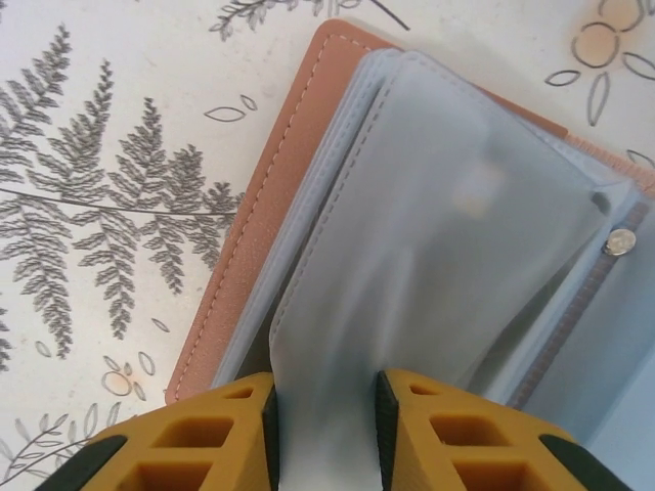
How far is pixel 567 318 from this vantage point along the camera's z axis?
3.67 inches

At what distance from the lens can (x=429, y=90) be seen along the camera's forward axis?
0.077 meters

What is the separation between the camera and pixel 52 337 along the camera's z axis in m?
0.109

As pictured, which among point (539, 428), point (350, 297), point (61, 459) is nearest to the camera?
point (539, 428)

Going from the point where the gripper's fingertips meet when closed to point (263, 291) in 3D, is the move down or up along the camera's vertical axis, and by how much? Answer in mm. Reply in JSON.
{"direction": "up", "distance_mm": 23}

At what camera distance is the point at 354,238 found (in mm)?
84

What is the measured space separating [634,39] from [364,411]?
101 mm

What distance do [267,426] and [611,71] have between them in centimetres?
10.3

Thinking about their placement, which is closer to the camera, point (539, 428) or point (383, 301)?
point (539, 428)

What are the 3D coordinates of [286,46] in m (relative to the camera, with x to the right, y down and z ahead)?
(-0.010, -0.045, 0.091)

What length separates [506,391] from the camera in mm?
97

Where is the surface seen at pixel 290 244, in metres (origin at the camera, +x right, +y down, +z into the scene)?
(-0.009, 0.000, 0.092)

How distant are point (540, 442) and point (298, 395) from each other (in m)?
0.049

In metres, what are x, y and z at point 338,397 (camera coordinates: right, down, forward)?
(0.002, 0.035, 0.091)

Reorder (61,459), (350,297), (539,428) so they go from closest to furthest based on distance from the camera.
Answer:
(539,428), (350,297), (61,459)

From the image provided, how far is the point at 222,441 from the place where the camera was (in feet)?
0.237

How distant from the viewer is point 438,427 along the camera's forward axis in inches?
2.81

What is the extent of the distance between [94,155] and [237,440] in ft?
0.254

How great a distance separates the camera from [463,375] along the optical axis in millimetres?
96

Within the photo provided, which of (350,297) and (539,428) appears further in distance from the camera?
(350,297)

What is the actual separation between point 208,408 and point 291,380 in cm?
2.1

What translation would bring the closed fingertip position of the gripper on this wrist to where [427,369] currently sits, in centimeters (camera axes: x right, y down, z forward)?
(2.2, -0.5, 0.0)

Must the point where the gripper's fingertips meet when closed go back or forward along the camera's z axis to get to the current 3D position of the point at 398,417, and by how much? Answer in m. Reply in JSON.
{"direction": "back", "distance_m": 0.023}

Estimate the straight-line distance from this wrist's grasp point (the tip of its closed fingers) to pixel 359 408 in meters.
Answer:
0.008

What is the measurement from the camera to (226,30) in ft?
0.300

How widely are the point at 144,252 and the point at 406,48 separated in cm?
8.0

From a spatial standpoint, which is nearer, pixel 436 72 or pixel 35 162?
pixel 436 72
